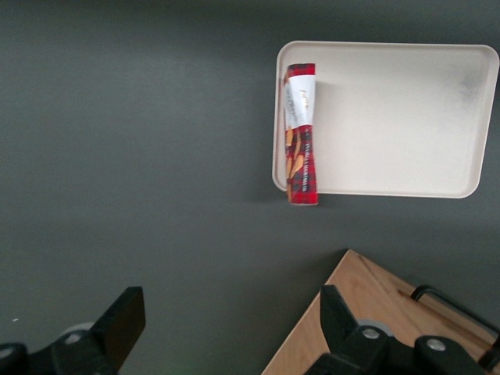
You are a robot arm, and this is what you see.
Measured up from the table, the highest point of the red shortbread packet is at 12 centimetres.
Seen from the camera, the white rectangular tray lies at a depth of 54 centimetres.
